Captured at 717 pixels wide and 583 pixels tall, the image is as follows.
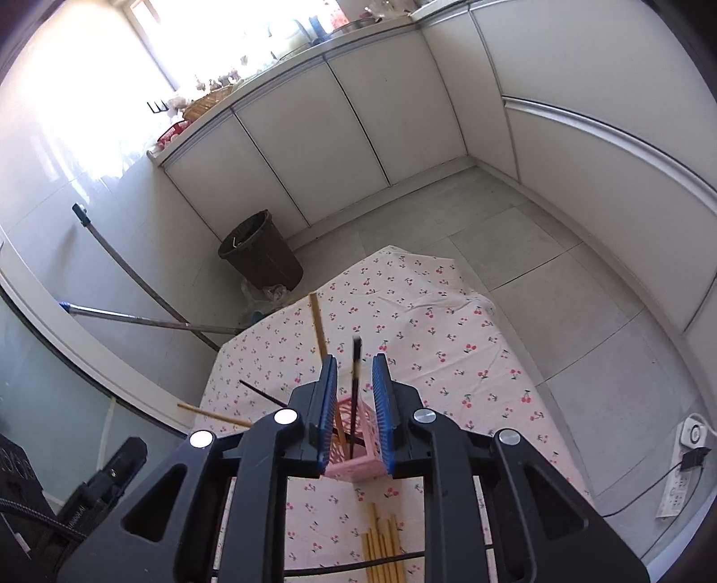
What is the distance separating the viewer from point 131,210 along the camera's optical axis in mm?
684

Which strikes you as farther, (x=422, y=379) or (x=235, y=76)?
(x=235, y=76)

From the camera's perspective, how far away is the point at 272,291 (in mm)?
1022

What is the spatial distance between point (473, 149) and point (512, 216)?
397 millimetres

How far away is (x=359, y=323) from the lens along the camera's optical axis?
1.523 feet

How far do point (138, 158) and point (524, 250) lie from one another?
57.14 inches

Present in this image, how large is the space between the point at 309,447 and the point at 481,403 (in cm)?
29.9

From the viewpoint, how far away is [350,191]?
45.14 inches

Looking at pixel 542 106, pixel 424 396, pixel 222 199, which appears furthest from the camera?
pixel 222 199

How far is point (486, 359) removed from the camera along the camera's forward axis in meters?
0.33

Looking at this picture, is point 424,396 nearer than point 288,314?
Yes

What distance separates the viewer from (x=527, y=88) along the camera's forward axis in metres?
0.45

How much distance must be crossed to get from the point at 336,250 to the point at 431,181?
1.795ft

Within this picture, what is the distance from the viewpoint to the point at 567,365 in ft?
1.53

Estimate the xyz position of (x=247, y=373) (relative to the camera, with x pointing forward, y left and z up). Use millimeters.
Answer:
(509, 212, -153)

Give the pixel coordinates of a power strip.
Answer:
(674,490)

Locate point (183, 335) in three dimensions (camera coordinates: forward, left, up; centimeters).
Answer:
(75.7, 54.1, -12.4)

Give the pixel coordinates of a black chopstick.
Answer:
[356, 381]

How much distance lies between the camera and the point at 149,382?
0.46 metres
